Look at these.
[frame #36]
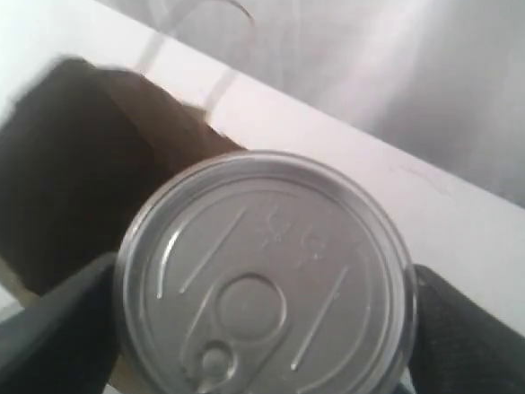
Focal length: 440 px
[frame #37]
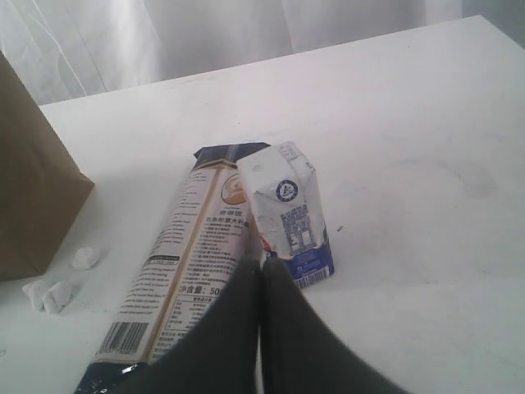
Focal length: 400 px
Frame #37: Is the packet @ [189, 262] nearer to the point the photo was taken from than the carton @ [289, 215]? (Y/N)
N
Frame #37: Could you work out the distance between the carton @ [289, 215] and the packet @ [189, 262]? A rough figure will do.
about 4 inches
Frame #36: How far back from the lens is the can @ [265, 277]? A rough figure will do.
about 4 inches
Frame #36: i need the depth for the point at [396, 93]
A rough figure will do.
about 28 inches
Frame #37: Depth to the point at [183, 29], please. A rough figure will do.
about 30 inches
